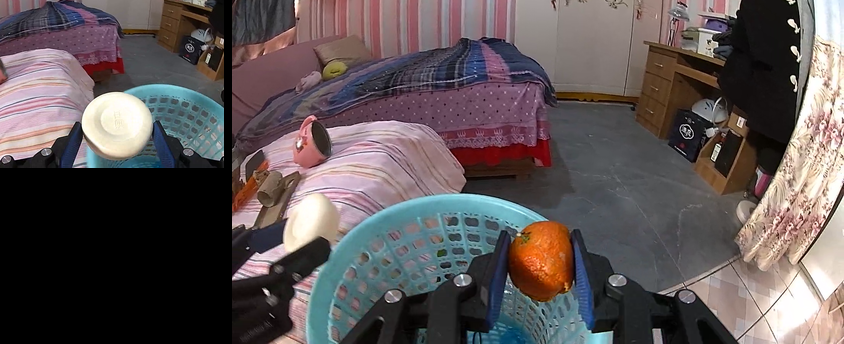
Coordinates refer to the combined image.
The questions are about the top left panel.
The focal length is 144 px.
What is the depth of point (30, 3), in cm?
191.0
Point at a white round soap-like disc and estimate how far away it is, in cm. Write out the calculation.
Pixel: (116, 125)
Edges: (81, 126), (152, 126)
Span in pixels = 152 - 81 = 71 px
Physical span ≈ 5.7 cm
Distance from the camera = focal length × physical span / span in pixels = 144 × 5.7 / 71 = 11.6 cm
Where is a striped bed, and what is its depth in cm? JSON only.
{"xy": [24, 104], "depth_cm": 19.9}
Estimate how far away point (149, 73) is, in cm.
132.1
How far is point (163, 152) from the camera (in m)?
0.088
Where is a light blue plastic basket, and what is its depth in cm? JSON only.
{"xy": [163, 90], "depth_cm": 26.1}
